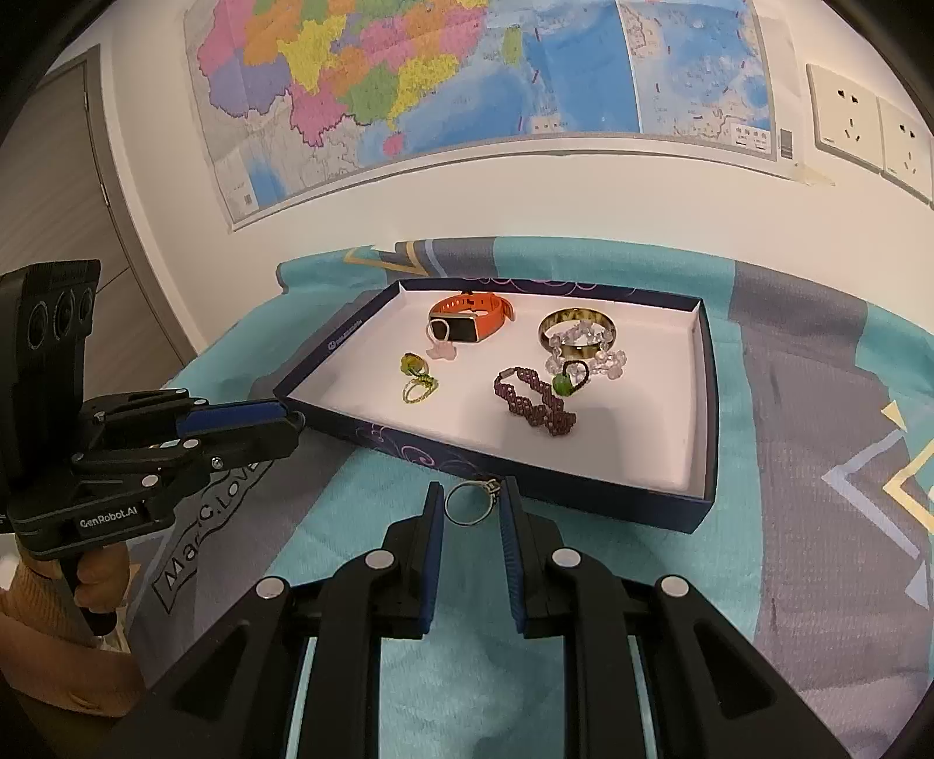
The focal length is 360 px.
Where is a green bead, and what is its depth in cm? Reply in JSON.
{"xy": [562, 386], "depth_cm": 22.4}
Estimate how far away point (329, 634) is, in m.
0.054
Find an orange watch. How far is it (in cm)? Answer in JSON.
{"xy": [465, 327], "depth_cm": 28.5}
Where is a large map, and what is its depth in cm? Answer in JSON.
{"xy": [328, 111], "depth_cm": 33.0}
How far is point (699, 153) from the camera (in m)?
0.211
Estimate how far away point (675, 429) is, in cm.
19.0
